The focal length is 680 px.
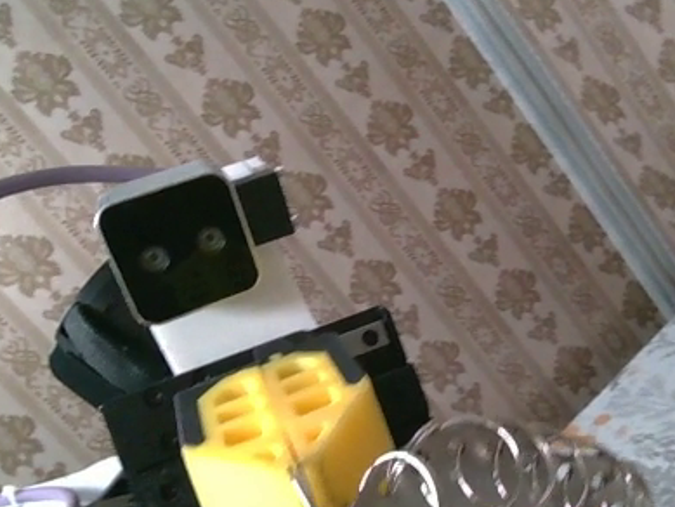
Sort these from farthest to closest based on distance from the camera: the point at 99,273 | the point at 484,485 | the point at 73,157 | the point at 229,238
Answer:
the point at 73,157 → the point at 99,273 → the point at 229,238 → the point at 484,485

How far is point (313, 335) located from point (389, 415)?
0.04 metres

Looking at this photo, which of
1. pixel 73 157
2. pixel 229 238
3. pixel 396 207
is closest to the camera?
pixel 229 238

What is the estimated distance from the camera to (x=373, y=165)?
33.26 inches

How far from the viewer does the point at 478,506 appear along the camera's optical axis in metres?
0.14

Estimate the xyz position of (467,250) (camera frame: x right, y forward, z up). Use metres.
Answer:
(0.169, 0.870, 0.003)

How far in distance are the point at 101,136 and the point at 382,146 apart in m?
0.32

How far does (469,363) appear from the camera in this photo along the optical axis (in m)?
0.87

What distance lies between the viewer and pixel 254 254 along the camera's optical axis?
226 mm

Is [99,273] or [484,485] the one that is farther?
[99,273]

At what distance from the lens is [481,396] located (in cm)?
87.4

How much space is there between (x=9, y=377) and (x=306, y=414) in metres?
0.68

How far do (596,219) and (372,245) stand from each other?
32.1 centimetres

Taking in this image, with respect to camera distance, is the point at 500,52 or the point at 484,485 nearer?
the point at 484,485

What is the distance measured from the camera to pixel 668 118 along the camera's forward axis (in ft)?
2.41

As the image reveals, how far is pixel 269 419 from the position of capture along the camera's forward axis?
17.4cm

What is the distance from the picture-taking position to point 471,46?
0.87 meters

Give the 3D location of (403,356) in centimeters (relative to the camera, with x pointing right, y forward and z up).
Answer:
(2.4, 24.1, -3.7)

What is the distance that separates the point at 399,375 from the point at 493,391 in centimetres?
68.4

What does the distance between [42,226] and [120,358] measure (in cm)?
52.8

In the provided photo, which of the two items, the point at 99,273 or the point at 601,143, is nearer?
the point at 99,273

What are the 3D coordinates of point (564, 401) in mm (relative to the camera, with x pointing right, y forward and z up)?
(312, 901, -204)

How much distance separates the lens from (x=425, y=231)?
2.815 ft
